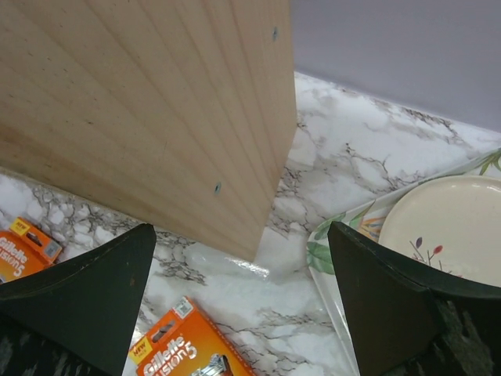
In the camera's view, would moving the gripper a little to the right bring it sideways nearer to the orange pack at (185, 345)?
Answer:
no
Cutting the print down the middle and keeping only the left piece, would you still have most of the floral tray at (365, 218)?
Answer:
no
